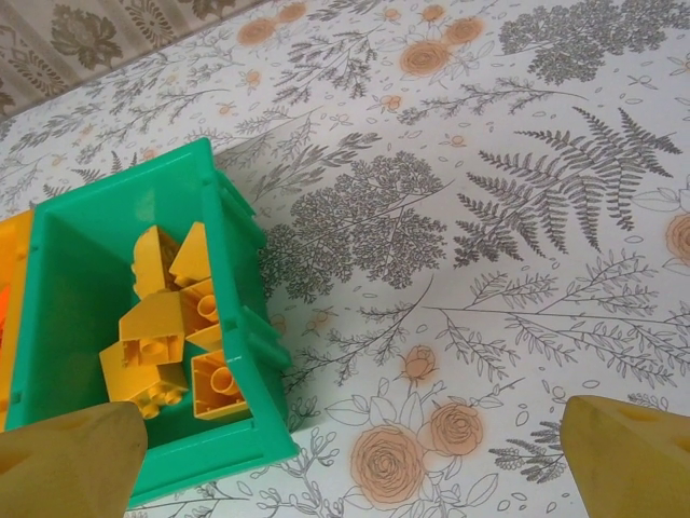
depth at the spot at column 575, row 150 (mm): 277
distance from camera to the spot at column 287, row 289 (mm): 283
camera-nearest of the spot at column 219, row 395 and the spot at column 587, row 469: spot at column 587, row 469
the spot at column 631, row 24 depth (from camera) (mm): 312
the spot at column 650, row 418 camera depth (mm): 77
depth reading for the spot at column 159, row 92 (mm): 414
